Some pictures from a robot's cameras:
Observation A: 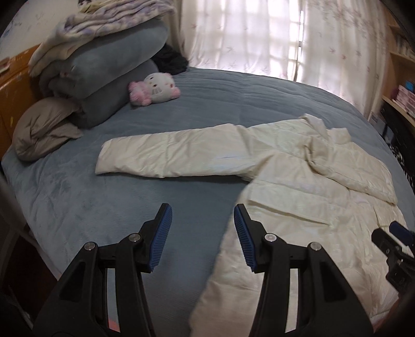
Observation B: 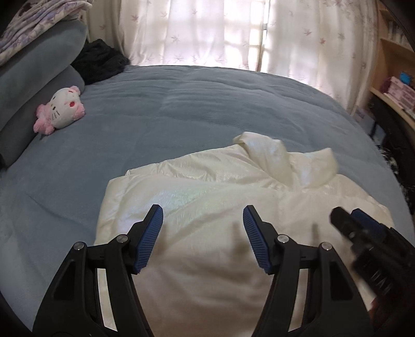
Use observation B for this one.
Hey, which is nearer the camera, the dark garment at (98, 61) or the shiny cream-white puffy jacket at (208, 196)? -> The shiny cream-white puffy jacket
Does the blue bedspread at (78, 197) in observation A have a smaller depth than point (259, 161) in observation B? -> No
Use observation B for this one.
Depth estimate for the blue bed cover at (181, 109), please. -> 19.5 inches
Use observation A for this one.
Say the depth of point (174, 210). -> 12.6 inches
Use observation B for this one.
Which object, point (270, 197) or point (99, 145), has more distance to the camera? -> Point (99, 145)
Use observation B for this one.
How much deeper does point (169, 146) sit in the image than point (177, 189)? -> 6.5 inches
